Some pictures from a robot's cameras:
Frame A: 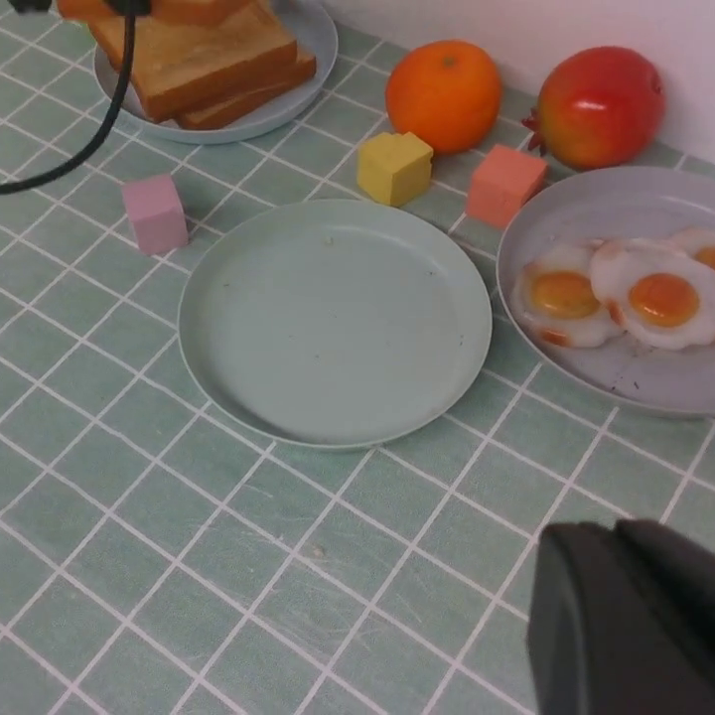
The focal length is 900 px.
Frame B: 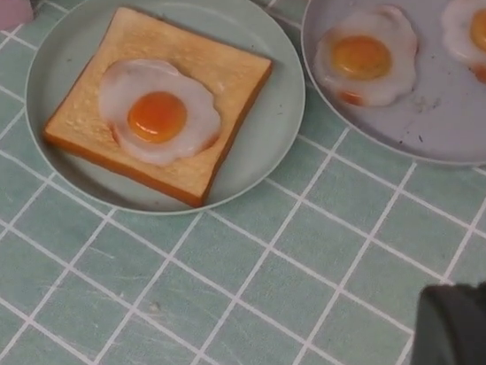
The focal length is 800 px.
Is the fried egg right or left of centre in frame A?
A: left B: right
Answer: B
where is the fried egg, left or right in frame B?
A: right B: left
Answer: B
